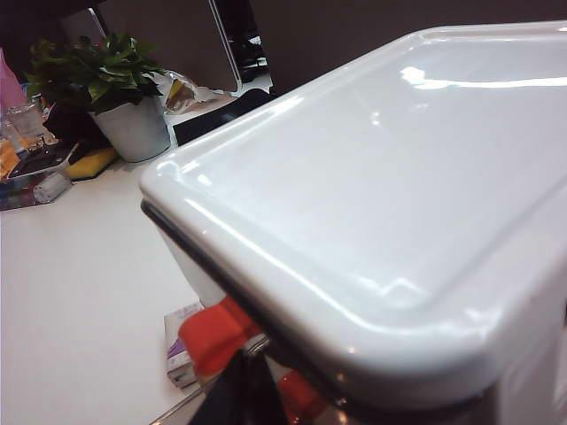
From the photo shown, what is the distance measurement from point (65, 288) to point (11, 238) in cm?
29.0

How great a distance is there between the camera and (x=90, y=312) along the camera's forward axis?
505 millimetres

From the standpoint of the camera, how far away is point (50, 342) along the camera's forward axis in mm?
478

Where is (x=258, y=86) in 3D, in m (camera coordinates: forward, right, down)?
(1.215, -0.091, -0.376)

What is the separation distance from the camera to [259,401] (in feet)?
0.263

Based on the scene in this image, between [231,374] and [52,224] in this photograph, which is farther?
[52,224]

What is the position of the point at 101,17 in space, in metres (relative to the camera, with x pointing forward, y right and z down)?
(2.129, -0.985, -1.021)

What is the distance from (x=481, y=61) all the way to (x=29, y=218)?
90.2cm

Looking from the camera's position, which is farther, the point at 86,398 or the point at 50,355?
the point at 50,355

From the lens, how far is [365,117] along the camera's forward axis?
135mm

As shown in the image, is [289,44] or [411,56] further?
[289,44]

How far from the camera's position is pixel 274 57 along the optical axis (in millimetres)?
895

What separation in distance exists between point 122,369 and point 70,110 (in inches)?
30.55

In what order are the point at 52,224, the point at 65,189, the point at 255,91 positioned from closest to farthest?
the point at 52,224 → the point at 65,189 → the point at 255,91

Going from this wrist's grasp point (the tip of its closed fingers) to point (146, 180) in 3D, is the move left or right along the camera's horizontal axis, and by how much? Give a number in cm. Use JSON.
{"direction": "left", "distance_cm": 4.0}

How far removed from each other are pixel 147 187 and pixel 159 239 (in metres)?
0.502

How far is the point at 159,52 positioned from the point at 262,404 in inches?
63.42

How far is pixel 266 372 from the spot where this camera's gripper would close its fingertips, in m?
0.010

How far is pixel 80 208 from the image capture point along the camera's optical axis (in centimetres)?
79.4

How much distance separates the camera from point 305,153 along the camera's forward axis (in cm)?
12.4

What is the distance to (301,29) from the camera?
77.1 centimetres

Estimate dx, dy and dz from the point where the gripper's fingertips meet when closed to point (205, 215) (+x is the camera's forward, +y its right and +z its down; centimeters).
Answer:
(1.2, -1.3, -3.6)

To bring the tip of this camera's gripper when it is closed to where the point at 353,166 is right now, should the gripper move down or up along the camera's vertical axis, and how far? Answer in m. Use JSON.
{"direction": "up", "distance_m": 0.049}

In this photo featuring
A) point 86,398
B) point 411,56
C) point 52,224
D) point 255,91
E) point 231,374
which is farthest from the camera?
point 255,91

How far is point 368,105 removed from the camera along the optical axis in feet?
0.468

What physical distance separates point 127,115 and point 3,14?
2.862 metres

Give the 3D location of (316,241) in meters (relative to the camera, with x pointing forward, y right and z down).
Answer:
(0.087, 0.006, 0.007)
